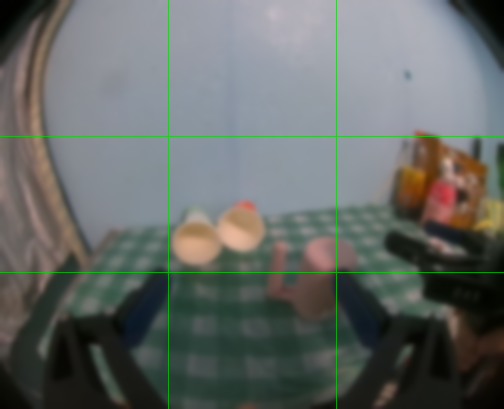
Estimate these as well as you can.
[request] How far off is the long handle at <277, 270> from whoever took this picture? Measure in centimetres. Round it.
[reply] The distance between the lens and the long handle at <277, 270> is 24 cm.
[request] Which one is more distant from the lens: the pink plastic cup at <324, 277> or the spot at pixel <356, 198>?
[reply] Of the pink plastic cup at <324, 277> and the spot at pixel <356, 198>, the one sitting further away is the spot at pixel <356, 198>.
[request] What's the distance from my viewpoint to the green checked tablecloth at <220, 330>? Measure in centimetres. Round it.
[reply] From the viewpoint of this photo, the green checked tablecloth at <220, 330> is 22 cm away.
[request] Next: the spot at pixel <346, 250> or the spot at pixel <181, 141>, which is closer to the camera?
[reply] Between the spot at pixel <181, 141> and the spot at pixel <346, 250>, the nearer to the camera turns out to be the spot at pixel <346, 250>.
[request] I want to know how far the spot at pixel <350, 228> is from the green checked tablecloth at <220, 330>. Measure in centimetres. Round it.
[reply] The distance of the spot at pixel <350, 228> from the green checked tablecloth at <220, 330> is about 38 cm.
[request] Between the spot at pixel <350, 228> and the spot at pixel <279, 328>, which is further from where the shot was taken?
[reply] Depth comparison of the spot at pixel <279, 328> and the spot at pixel <350, 228>: the farther is the spot at pixel <350, 228>.
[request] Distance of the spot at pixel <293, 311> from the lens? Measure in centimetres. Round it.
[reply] The distance between the camera and the spot at pixel <293, 311> comes out to 24 cm.
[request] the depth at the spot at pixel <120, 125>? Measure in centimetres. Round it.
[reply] In camera coordinates, the spot at pixel <120, 125> has a depth of 35 cm.
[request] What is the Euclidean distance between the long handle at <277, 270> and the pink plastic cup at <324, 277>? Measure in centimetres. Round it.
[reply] The long handle at <277, 270> and the pink plastic cup at <324, 277> are 7 cm apart.
